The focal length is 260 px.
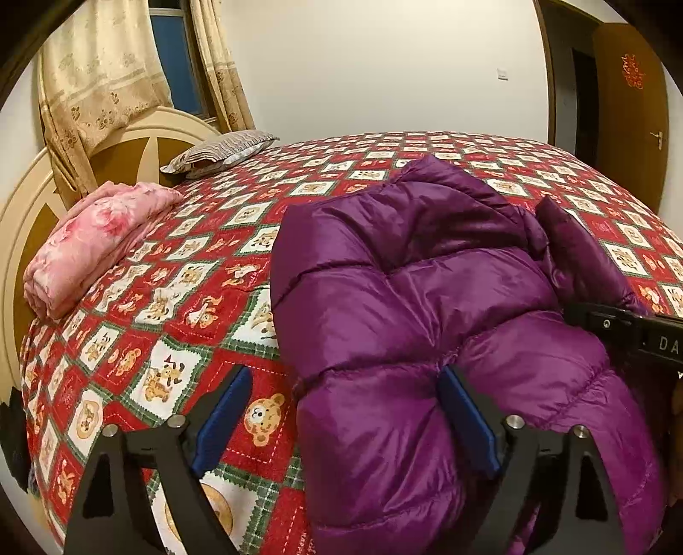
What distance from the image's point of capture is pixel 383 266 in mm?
140

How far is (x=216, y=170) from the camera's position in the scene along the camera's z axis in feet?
3.168

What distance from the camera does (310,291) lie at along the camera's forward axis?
0.413ft

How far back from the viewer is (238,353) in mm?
206

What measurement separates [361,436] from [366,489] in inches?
0.78

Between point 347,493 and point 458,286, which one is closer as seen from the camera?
point 347,493

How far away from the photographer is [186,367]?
19.6cm

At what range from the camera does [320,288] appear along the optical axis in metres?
0.124

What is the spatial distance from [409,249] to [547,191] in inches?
18.94

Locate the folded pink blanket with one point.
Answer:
[94, 252]

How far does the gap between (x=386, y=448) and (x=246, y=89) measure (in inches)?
83.11

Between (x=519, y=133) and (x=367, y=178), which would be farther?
(x=519, y=133)

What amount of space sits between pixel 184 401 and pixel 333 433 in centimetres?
15.4

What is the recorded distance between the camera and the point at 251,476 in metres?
0.127

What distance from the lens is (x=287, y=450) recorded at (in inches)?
5.57

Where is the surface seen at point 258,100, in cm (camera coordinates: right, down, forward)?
(-60.9, -138.0, 143.1)

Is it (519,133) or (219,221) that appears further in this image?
(519,133)

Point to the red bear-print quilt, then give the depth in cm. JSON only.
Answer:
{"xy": [179, 299], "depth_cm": 28.3}

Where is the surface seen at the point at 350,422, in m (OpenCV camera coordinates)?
(0.003, 0.046, 0.086)
